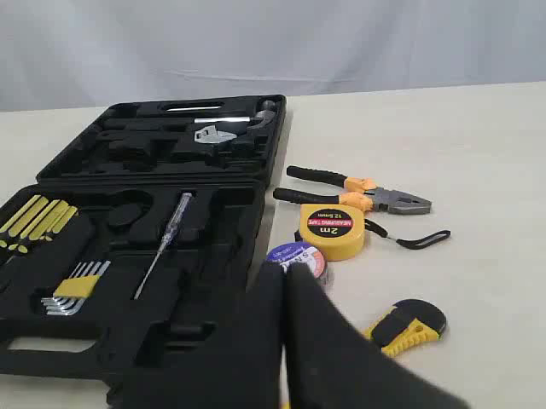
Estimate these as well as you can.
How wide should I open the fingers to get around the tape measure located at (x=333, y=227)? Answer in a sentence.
My estimate is 5.5 cm.
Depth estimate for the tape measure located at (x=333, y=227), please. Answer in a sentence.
It's about 36.7 cm away.
